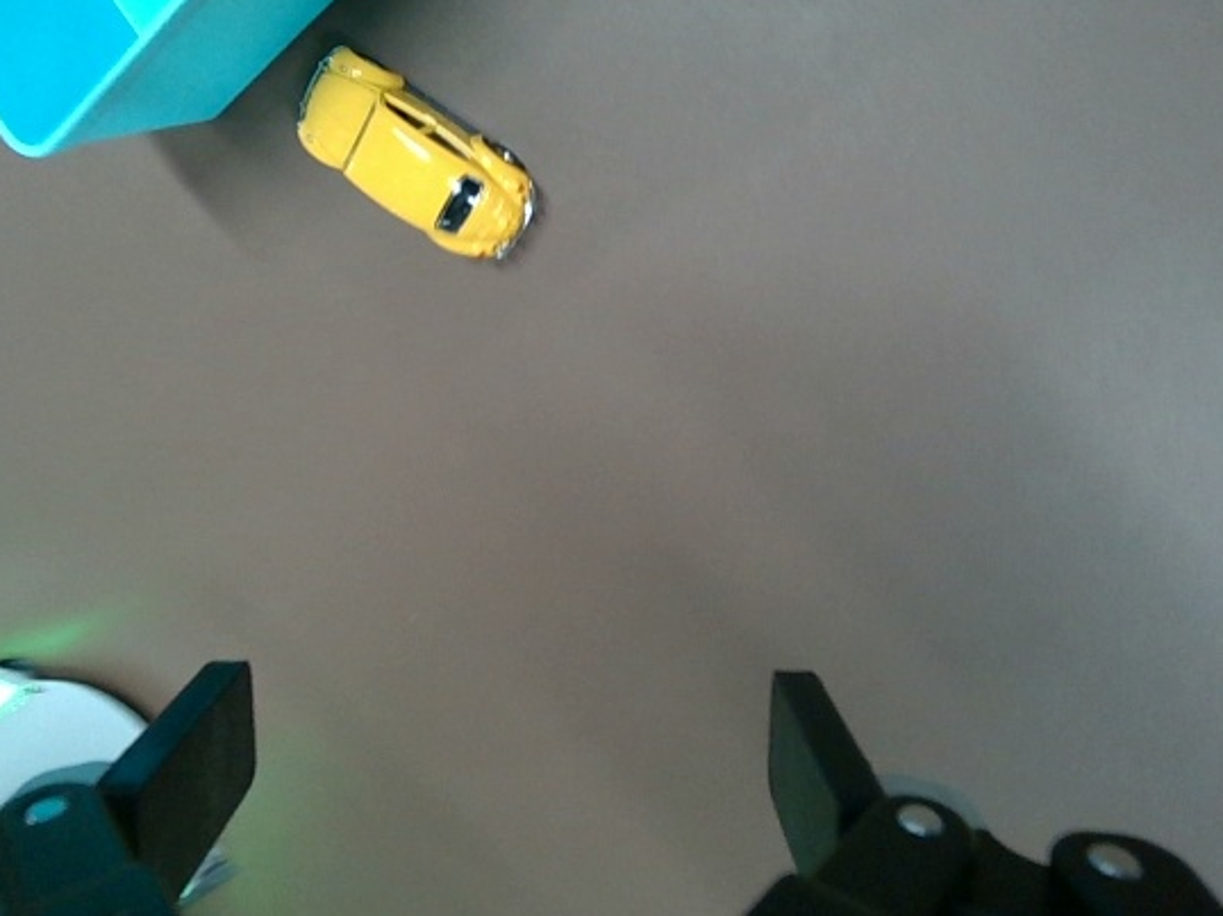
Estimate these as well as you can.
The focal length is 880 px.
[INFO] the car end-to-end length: 110 millimetres
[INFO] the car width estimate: 46 millimetres
